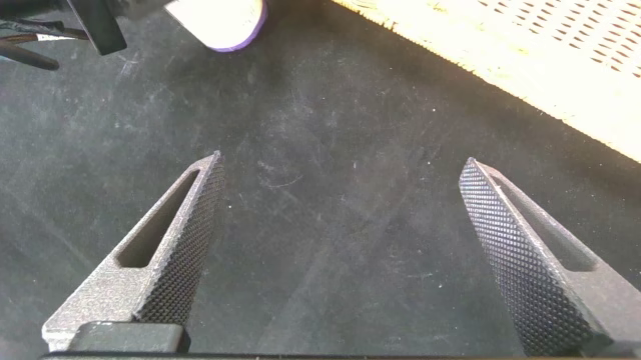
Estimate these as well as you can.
Prompt: What's the spatial distance between the surface at 157,273 and the surface at 441,297?
(a) 35 centimetres (b) 94 centimetres (c) 57 centimetres (d) 21 centimetres
Response: d

Prompt: What's the spatial distance between the surface at 126,273 and the surface at 16,332?
(a) 4 centimetres (b) 8 centimetres (c) 17 centimetres (d) 36 centimetres
Response: d

Prompt: What's the spatial distance between the surface at 593,292 and the surface at 590,32?
(a) 23 centimetres (b) 45 centimetres
Response: a

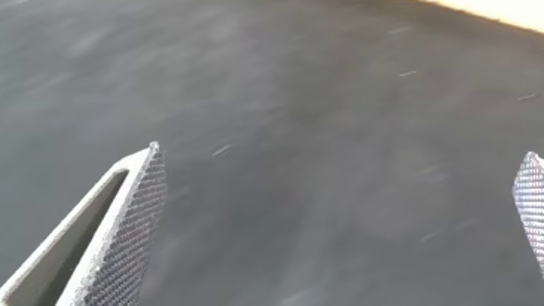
Prompt: What's the spatial distance between the surface at 173,253 and the surface at 347,92?
(a) 18 centimetres (b) 30 centimetres (c) 83 centimetres (d) 50 centimetres
Response: a

Prompt: What's the spatial distance between the surface at 396,282 and the surface at 376,52?
(a) 10 centimetres (b) 35 centimetres (c) 19 centimetres
Response: c

Prompt: What's the spatial distance between the surface at 541,45 and the surface at 430,190?
(a) 8 centimetres (b) 31 centimetres (c) 15 centimetres (d) 61 centimetres
Response: c

